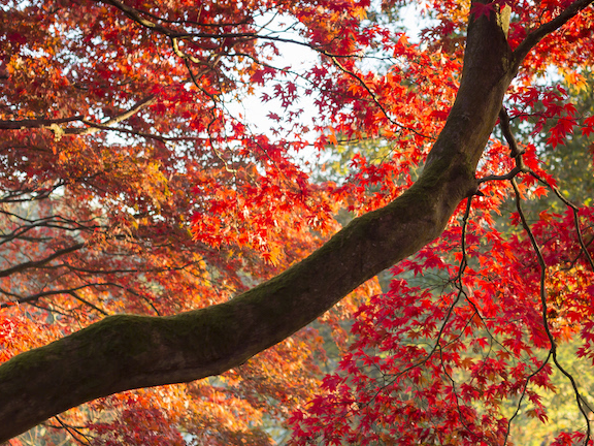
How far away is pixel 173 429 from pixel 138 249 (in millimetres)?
3897

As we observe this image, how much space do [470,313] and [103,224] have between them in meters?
5.14

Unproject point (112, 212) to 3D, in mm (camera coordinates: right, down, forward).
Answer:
(-1906, -80, 9594)

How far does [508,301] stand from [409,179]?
4.38ft

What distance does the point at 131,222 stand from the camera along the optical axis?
9.56m

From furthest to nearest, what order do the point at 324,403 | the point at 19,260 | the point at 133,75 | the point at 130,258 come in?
the point at 19,260 → the point at 130,258 → the point at 133,75 → the point at 324,403

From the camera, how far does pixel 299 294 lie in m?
3.36

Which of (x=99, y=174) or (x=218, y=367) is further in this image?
(x=99, y=174)

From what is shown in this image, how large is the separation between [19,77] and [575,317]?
530 cm

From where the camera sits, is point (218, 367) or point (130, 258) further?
point (130, 258)

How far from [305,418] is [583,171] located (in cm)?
998

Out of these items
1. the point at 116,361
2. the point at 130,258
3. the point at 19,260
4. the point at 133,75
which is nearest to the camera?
the point at 116,361

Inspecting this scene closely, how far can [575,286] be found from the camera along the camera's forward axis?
623 centimetres

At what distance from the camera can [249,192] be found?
7656 millimetres

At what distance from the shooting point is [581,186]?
14.4 m

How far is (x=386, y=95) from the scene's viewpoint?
695cm

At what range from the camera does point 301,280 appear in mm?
3399

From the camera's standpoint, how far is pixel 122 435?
20.0ft

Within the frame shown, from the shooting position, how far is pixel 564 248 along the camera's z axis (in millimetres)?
5891

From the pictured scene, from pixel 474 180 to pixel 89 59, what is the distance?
520 centimetres

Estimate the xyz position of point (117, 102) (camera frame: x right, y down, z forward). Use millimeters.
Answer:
(-1646, -1102, 8633)

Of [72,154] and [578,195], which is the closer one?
[72,154]

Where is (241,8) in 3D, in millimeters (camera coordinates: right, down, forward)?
(-377, -1596, 6814)
